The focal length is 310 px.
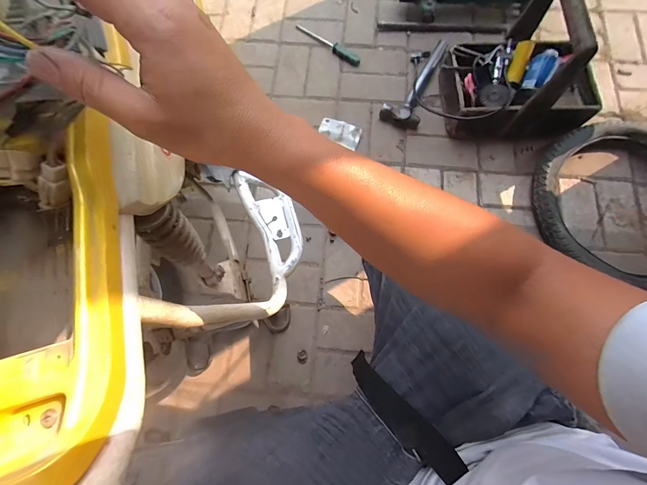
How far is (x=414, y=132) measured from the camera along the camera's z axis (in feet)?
2.731

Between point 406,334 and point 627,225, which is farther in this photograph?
point 627,225

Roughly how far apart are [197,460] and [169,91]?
49.5cm

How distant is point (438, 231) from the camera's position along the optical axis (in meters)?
0.222

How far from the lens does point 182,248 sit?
33.9cm

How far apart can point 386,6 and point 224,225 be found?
871 millimetres

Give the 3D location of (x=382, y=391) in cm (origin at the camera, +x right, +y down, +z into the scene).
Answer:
(7.7, 19.5, 39.9)

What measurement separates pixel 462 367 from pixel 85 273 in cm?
39.3

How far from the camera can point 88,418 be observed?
165mm

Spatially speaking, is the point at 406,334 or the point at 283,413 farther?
the point at 283,413

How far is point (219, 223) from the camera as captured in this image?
539mm

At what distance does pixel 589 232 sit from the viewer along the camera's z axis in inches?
29.14

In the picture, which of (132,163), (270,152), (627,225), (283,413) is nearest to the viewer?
(270,152)

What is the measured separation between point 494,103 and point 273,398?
34.39 inches

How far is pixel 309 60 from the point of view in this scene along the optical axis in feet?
2.984

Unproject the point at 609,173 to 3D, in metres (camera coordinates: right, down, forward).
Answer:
(0.725, -0.174, 0.774)

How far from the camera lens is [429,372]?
1.256 ft

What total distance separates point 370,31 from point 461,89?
0.377 m

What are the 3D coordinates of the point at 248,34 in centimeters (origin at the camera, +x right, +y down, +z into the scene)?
(-23.0, -63.7, 93.3)

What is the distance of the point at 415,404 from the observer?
1.218 ft

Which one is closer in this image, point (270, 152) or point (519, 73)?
point (270, 152)

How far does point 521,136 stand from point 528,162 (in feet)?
0.264

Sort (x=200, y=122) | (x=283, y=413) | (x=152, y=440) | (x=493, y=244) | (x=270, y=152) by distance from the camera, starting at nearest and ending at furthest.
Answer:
(x=200, y=122) → (x=270, y=152) → (x=493, y=244) → (x=283, y=413) → (x=152, y=440)
